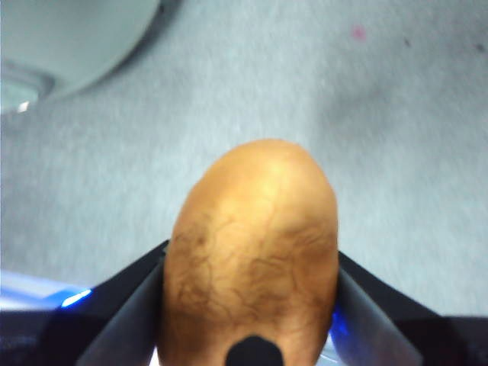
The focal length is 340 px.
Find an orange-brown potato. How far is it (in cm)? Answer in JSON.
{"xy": [252, 266], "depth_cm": 8.4}
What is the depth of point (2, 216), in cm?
32.1
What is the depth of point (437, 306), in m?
0.280
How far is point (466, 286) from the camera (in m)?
0.276
